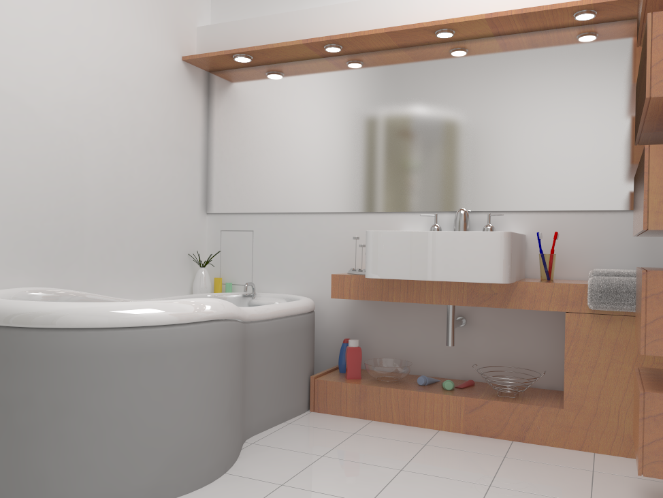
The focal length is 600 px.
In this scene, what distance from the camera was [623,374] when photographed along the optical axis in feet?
8.16

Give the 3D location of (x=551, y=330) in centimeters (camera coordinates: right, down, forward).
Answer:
(108, 40, 294)

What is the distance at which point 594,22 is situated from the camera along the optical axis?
284 centimetres

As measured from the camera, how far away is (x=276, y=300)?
3.45 m

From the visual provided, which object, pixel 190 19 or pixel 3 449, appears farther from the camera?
pixel 190 19

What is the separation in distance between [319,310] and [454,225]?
0.94 metres

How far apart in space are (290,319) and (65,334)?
124 cm

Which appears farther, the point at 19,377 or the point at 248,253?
the point at 248,253

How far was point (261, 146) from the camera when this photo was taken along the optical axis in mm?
3633

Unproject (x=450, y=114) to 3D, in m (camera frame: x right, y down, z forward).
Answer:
(0.62, -0.70, 3.15)

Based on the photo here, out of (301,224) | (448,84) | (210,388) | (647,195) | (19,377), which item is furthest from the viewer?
(301,224)

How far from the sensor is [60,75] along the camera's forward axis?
2782 mm

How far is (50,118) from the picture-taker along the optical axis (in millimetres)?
2737

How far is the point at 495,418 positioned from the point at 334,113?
6.04 feet

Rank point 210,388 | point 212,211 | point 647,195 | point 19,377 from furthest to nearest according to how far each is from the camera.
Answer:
point 212,211 → point 210,388 → point 19,377 → point 647,195

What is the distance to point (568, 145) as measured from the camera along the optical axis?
2907 mm

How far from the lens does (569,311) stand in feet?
8.45

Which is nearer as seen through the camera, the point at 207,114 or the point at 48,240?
the point at 48,240

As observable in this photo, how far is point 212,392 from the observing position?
214cm

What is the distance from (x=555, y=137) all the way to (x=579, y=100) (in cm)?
20

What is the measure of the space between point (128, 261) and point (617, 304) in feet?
7.76

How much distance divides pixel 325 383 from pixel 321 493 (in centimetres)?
100

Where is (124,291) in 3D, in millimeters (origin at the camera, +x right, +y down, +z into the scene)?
(-1084, 225, 3173)
